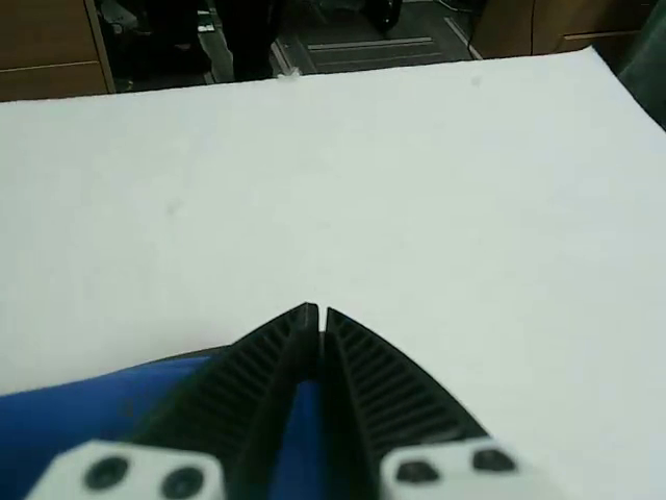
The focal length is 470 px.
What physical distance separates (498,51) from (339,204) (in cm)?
160.2

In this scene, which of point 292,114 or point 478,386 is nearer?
point 478,386

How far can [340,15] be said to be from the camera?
162.5 cm

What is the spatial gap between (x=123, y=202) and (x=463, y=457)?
0.178 meters

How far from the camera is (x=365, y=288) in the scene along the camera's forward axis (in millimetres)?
200

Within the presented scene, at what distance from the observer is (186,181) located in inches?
8.44

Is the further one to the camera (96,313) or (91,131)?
(91,131)

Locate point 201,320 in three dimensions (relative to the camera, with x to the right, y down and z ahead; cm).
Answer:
(-5.4, 2.7, 18.0)

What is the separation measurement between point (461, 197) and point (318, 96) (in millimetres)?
98

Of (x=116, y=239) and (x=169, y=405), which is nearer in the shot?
(x=169, y=405)

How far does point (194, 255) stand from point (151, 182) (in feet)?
0.143

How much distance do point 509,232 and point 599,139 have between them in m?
0.110

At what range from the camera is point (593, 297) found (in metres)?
0.218

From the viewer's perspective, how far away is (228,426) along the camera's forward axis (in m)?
0.087

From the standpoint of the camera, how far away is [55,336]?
0.547 ft

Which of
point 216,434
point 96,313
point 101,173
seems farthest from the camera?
point 101,173

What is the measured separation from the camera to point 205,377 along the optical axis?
0.100 metres

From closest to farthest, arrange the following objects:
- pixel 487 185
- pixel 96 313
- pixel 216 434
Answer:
pixel 216 434, pixel 96 313, pixel 487 185

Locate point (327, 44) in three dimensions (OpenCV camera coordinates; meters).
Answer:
(-0.053, -0.666, 1.522)

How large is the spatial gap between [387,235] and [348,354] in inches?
4.44

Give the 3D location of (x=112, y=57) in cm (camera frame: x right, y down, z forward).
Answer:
(-64.8, -54.0, 132.3)

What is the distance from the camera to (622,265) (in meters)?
0.233

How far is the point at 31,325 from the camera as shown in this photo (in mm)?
167
